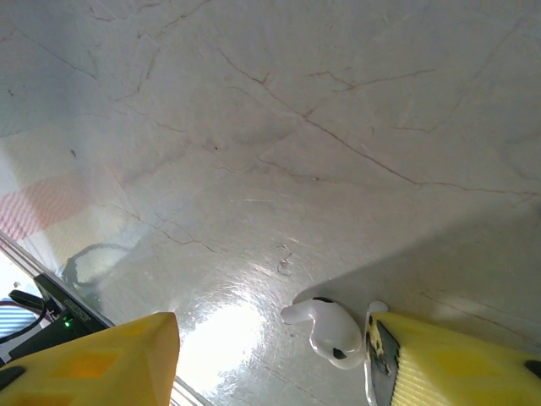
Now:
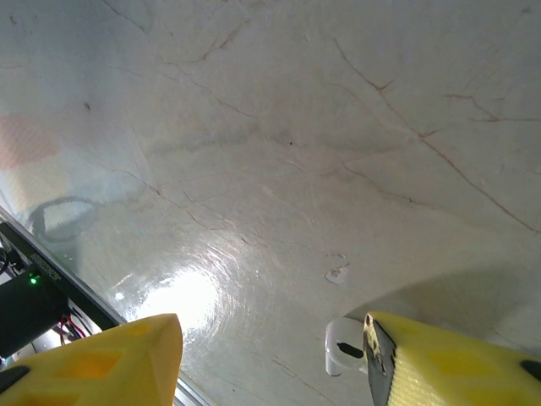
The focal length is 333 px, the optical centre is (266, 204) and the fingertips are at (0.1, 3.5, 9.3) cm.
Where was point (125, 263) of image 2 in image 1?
[133, 293]
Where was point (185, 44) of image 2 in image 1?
[123, 81]
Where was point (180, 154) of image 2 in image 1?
[144, 178]
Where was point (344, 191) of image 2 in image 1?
[266, 182]
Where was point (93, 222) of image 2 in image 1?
[102, 260]
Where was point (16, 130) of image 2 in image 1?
[33, 188]
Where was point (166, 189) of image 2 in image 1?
[143, 214]
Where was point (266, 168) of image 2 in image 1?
[206, 176]
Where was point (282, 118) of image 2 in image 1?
[204, 127]
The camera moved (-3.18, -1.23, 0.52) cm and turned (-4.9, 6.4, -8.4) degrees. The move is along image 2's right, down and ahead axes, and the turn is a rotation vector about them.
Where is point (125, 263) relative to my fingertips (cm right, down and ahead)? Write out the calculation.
In image 1: (133, 293)
Lens distortion: small
Without the rotation = (133, 293) rotated by (4.9, -6.4, 8.4) degrees = (80, 243)
Parallax in x = 80 - 125 = -45 px
Pixels from centre = 80 - 266 = -186 px
Depth = (focal length * move right - pixels from centre * move ahead) / parallax = (333 * (-3.18) - (-186) * 0.52) / (-45) = (-1058.94 - (-96.72)) / (-45) = -962.22 / (-45) = 21.4 cm
Right of the camera = (x - centre x) * depth / focal length = (125 - 266) * 21.4 / 333 = -9.1 cm
Down from the camera = (y - centre y) * depth / focal length = (263 - 204) * 21.4 / 333 = 3.8 cm
From the fingertips = (right, down, depth) - fingertips = (-9.1, 3.8, 21.4) - (0.1, 3.5, 9.3) = (-9.2, 0.3, 12.1) cm
Between the fingers? no
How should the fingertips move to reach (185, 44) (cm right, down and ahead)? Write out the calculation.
In image 1: (123, 81)
Lens distortion: small
Without the rotation = (123, 81) rotated by (4.9, -6.4, 8.4) degrees = (94, 15)
Parallax in x = 94 - 185 = -91 px
Pixels from centre = 94 - 266 = -172 px
Depth = (focal length * move right - pixels from centre * move ahead) / parallax = (333 * (-3.18) - (-172) * 0.52) / (-91) = (-1058.94 - (-89.44)) / (-91) = -969.5 / (-91) = 10.7 cm
Right of the camera = (x - centre x) * depth / focal length = (185 - 266) * 10.7 / 333 = -2.6 cm
Down from the camera = (y - centre y) * depth / focal length = (44 - 204) * 10.7 / 333 = -5.1 cm
From the fingertips = (right, down, depth) - fingertips = (-2.6, -5.1, 10.7) - (0.1, 3.5, 9.3) = (-2.7, -8.6, 1.4) cm
Between the fingers? no
